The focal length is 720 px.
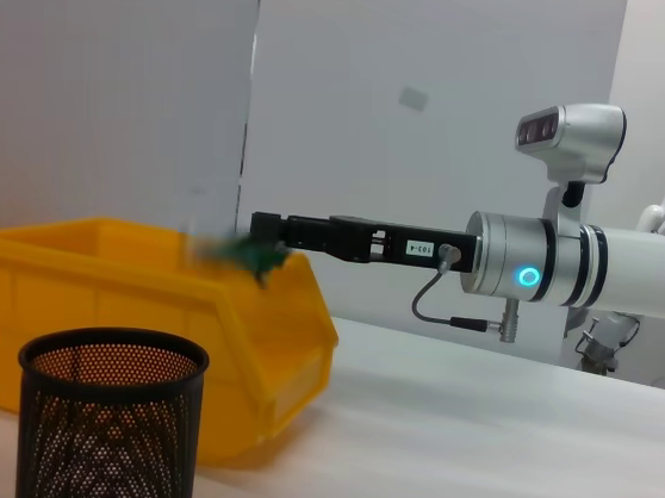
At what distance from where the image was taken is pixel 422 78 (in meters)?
0.808

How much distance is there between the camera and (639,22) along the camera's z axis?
7.494 feet

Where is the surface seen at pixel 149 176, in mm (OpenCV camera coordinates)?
(-177, -70, 708)

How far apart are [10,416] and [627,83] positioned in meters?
2.250

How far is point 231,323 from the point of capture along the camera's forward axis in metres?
0.423

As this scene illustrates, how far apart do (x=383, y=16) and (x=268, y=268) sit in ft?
1.303

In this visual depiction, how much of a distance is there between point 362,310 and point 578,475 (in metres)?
0.383

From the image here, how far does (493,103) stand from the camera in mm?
792

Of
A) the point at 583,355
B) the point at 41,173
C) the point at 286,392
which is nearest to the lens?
the point at 286,392

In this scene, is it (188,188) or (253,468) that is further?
(188,188)

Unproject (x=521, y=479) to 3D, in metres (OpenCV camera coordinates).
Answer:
(0.129, 0.158, 0.497)

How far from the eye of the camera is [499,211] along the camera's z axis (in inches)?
31.71

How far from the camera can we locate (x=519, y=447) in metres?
0.550

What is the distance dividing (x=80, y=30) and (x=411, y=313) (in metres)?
0.463

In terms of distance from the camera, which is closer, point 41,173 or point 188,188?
point 41,173

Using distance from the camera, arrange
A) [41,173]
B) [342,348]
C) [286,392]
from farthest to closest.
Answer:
[342,348], [41,173], [286,392]

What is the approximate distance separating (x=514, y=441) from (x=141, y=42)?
0.468 m

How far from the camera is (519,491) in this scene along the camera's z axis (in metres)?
0.479

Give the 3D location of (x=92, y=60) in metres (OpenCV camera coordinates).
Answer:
(-0.197, -0.155, 0.605)

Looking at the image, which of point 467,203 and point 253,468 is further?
point 467,203

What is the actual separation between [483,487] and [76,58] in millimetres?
446

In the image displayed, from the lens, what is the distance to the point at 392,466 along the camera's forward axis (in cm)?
49.0

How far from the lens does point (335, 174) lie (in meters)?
0.848
